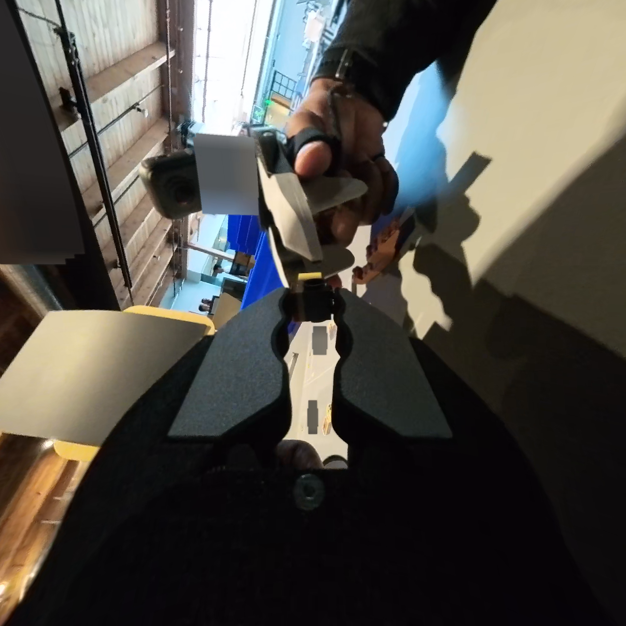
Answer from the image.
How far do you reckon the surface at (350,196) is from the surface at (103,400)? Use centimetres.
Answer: 66.0 cm
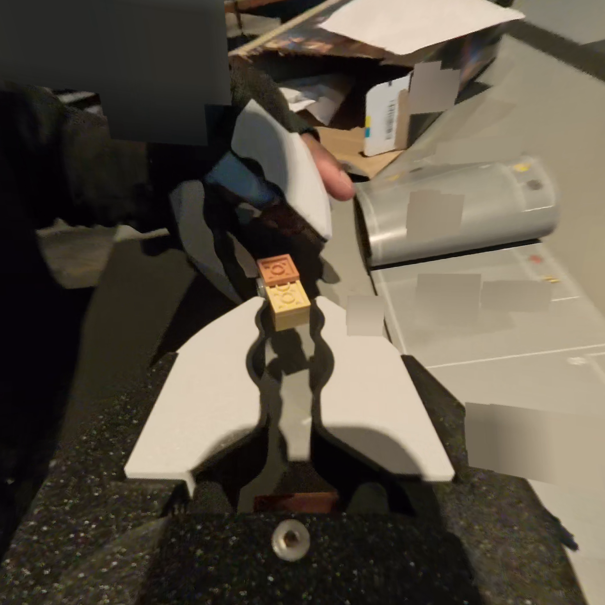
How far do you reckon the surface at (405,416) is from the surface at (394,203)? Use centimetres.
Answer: 20.0 cm
